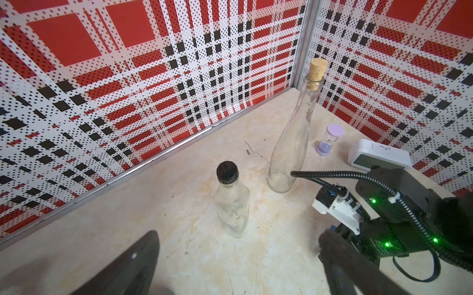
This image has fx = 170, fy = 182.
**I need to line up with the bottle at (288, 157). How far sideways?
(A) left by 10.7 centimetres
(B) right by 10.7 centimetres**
B

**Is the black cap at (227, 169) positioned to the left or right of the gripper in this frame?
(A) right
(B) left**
B

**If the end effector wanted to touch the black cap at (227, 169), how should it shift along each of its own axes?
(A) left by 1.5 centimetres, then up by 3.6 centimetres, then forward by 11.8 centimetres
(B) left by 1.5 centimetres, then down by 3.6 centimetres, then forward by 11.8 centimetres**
B

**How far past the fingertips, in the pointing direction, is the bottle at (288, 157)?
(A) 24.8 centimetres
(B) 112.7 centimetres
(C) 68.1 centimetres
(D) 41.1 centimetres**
A

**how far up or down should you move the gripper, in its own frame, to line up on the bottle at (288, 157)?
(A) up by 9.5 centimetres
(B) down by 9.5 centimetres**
B

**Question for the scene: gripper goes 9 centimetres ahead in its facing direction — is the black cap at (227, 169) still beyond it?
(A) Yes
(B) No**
A

